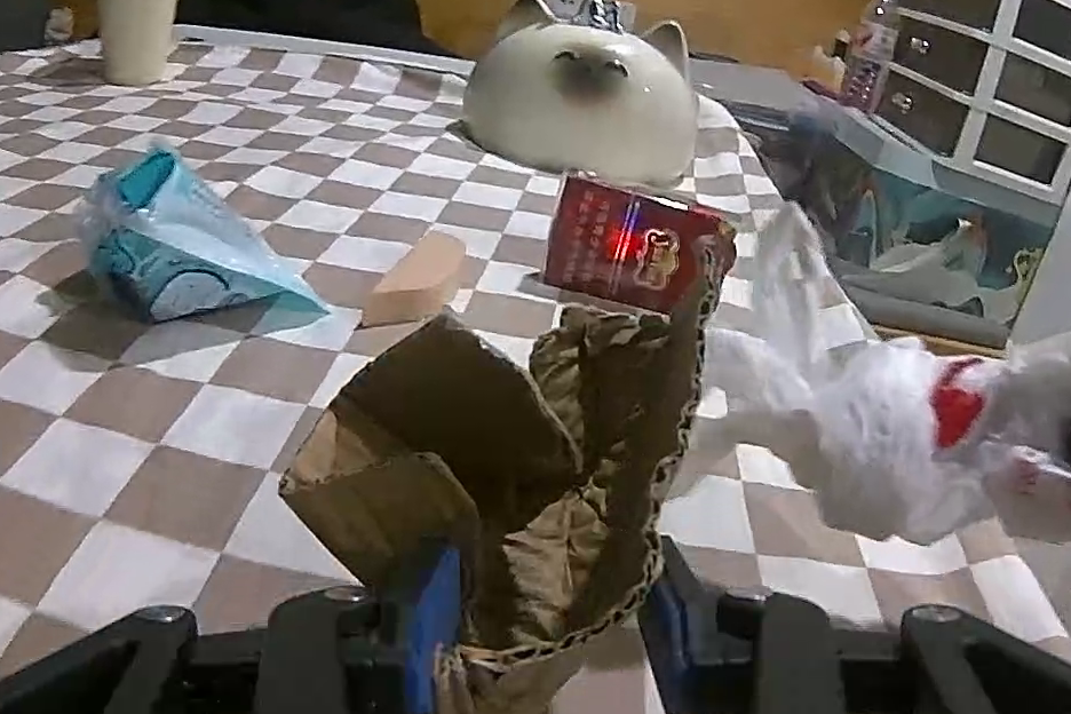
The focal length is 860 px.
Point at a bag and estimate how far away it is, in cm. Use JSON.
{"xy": [919, 429], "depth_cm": 19.8}
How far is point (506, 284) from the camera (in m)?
0.410
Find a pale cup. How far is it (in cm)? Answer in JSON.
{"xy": [137, 20], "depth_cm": 62.0}
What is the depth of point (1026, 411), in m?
0.193
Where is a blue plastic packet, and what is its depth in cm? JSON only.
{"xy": [175, 246], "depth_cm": 28.4}
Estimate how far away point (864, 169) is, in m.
1.111
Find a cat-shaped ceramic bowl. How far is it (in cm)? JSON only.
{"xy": [581, 97], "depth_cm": 57.8}
